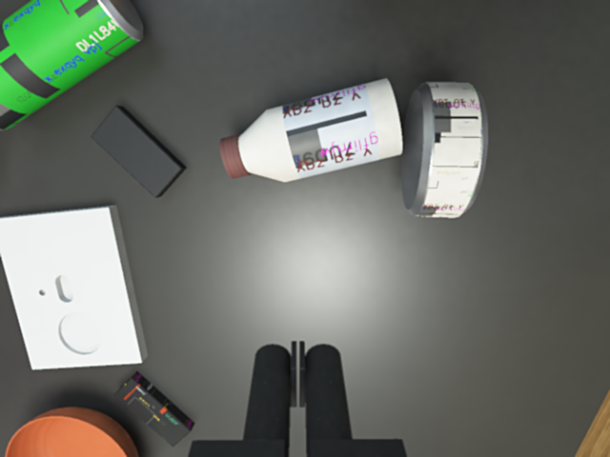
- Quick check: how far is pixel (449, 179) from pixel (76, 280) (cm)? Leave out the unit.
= 30.3
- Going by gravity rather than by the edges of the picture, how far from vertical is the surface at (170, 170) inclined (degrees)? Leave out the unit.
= 89
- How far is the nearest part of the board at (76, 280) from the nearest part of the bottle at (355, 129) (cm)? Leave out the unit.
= 11.0
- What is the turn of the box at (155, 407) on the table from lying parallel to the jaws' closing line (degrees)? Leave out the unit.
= 45
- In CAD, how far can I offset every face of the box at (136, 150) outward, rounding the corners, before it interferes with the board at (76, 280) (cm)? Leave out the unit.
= 3.3
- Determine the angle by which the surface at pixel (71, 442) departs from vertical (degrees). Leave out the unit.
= 90
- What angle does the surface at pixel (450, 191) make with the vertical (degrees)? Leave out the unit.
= 59
